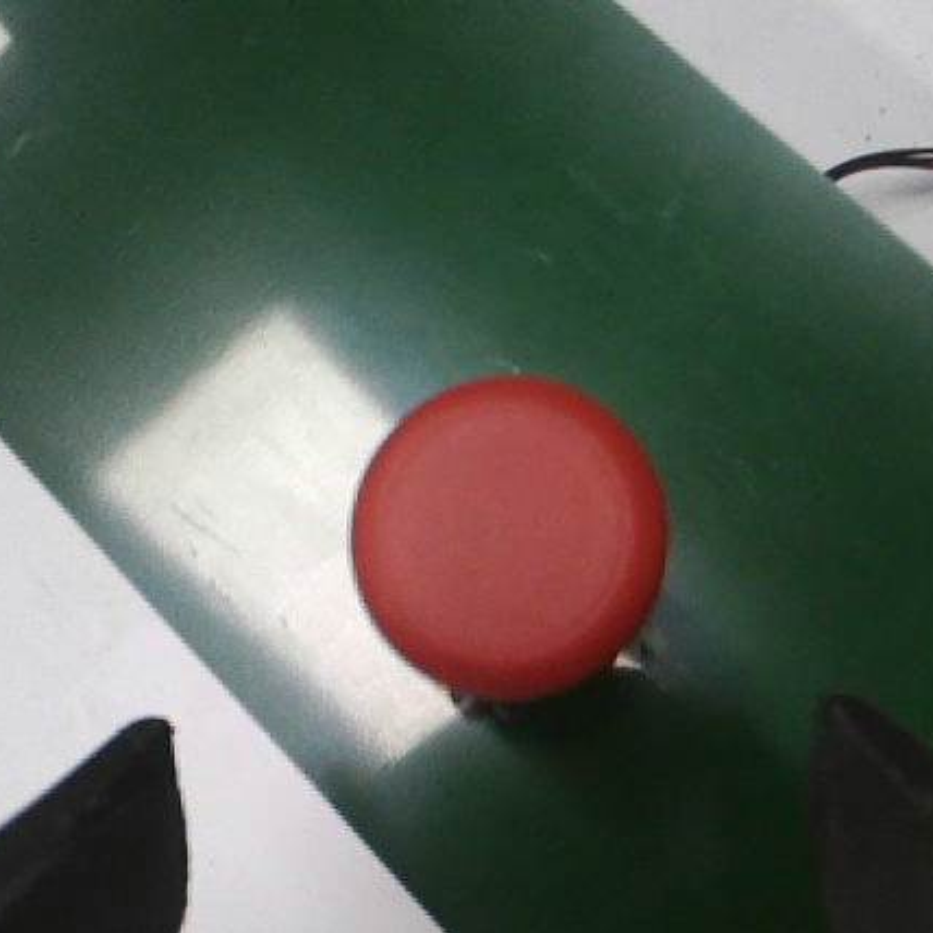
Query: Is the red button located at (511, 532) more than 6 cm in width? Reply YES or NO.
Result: NO
